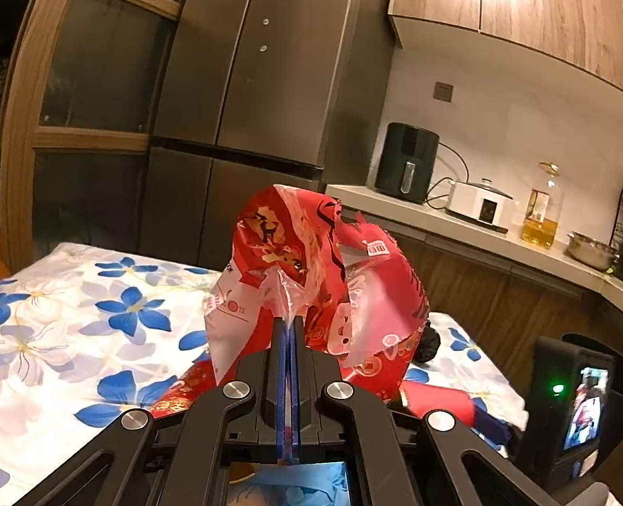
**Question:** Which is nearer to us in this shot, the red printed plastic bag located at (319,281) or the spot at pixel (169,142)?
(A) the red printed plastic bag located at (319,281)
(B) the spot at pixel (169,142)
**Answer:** A

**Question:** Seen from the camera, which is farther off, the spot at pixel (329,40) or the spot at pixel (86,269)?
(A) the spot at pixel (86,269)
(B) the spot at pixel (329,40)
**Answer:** B

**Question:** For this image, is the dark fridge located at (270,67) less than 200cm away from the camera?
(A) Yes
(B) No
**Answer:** A

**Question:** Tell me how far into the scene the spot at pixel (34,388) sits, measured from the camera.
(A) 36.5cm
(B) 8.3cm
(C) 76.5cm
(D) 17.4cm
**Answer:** D

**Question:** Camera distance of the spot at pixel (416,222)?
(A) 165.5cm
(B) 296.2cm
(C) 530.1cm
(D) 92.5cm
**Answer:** D

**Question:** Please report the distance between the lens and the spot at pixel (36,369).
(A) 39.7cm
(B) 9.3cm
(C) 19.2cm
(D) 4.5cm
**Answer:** C

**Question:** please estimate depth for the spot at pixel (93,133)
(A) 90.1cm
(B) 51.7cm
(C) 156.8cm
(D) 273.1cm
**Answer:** A

